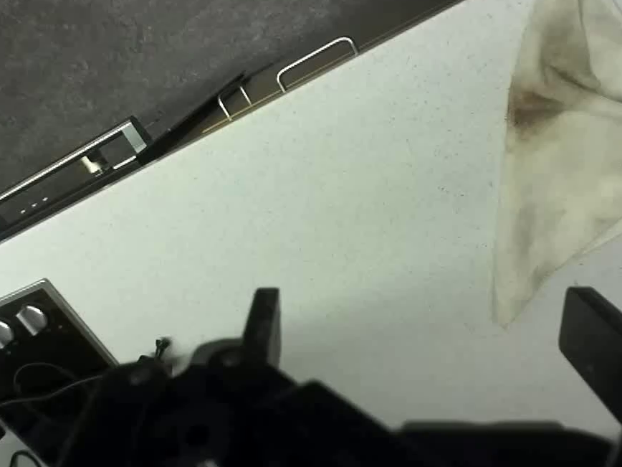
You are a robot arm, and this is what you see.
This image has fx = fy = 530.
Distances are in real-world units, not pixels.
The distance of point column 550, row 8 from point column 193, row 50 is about 1.27m.
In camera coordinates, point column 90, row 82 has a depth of 1.68m.
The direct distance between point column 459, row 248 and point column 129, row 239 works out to 0.43m.
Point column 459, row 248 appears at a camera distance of 0.62m.
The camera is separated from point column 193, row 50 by 1.56m.
